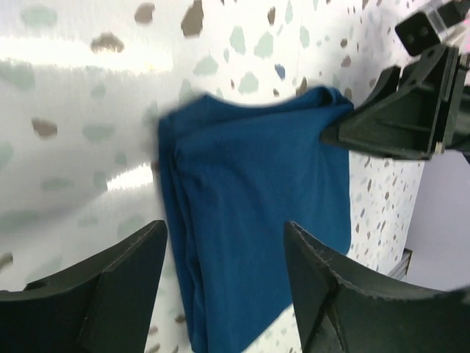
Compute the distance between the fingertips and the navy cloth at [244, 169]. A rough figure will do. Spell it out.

Eight centimetres

